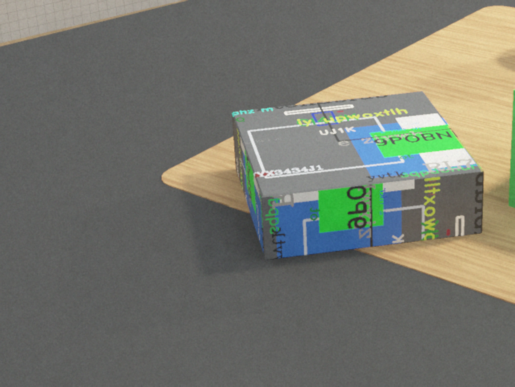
Taking depth into account, point (369, 210) and the box at (355, 175) are 2.1 centimetres apart.
Relative to the camera, the box at (355, 175) sits at a depth of 68.9 centimetres.
From the lens, point (243, 144) is about 73.8 centimetres away.
The estimated depth of point (264, 362) from the camera is 60.1 centimetres.
The camera depth at point (369, 210) is 68.6 centimetres.
